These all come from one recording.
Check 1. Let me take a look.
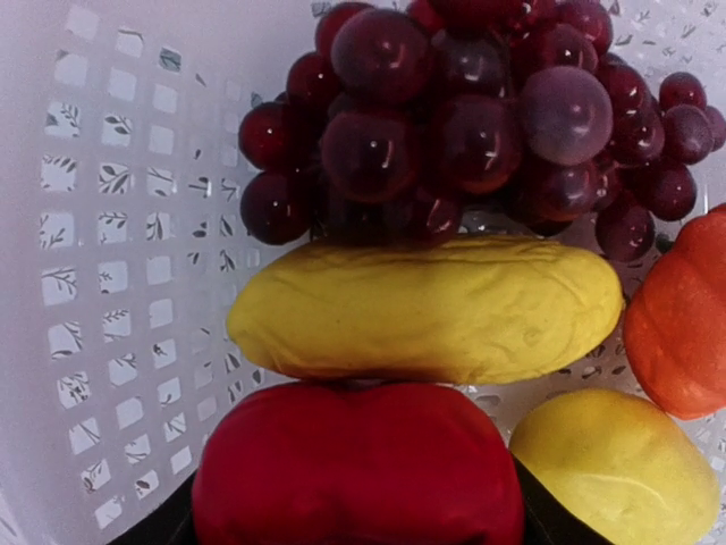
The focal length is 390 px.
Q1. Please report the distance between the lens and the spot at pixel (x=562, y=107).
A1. 6 cm.

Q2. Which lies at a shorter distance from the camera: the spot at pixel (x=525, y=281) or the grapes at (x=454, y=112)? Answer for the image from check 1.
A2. The grapes at (x=454, y=112).

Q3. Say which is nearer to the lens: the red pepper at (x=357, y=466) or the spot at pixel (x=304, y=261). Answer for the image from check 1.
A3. The red pepper at (x=357, y=466).

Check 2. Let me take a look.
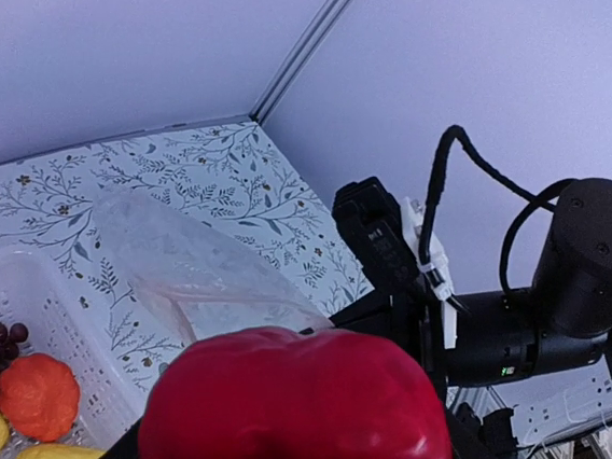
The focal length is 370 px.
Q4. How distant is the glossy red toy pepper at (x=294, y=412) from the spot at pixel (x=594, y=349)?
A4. 21 cm.

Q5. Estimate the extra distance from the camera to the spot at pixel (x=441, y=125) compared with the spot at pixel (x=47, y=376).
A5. 37 cm.

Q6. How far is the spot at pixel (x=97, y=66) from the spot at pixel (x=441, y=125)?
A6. 56 cm.

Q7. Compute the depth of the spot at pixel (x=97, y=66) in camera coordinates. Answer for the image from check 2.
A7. 40 cm.

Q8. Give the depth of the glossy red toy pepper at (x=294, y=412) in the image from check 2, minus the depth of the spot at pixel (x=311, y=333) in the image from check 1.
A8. -4 cm.

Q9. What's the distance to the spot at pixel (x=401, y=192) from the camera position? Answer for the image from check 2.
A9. 69 cm.

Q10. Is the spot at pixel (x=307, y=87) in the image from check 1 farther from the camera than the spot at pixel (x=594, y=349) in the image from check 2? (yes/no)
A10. No.

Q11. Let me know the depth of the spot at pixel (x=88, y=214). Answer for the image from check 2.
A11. 42 cm.

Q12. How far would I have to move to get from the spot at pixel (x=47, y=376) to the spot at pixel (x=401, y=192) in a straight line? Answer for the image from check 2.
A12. 63 cm.

